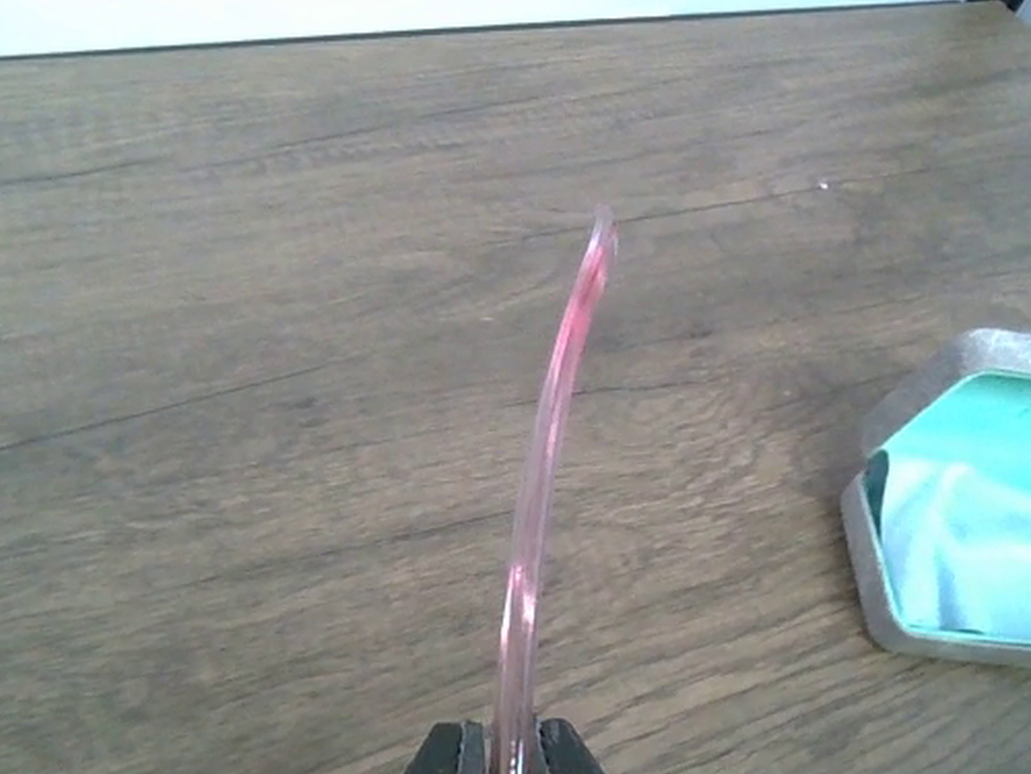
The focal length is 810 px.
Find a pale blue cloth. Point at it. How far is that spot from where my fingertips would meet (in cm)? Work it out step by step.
Where the fingertips would meet: at (502, 768), depth ≈ 9.5 cm
Pale blue cloth: at (986, 558), depth ≈ 28.8 cm
Ahead = object depth - fingertip depth = 28.8 - 9.5 = 19.3 cm
Right of the fingertips ≈ 17.5 cm
Down from the fingertips ≈ -0.4 cm
Distance = sqrt(ahead^2 + right^2 + down^2) = sqrt(19.3^2 + 17.5^2 + (-0.4)^2) = 26.1 cm
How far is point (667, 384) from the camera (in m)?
0.326
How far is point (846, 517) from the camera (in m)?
0.295
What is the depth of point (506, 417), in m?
0.302
